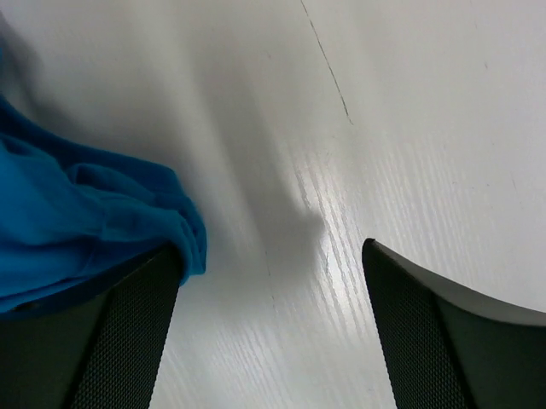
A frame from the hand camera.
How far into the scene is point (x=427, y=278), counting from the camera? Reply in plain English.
The depth is 10.0 centimetres.
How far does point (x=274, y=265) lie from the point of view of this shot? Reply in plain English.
About 18.3 centimetres from the camera.
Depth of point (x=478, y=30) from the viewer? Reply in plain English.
Approximately 18.9 centimetres.
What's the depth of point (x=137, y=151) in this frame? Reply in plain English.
About 16.9 centimetres.
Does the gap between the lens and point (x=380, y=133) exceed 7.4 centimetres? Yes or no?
Yes.
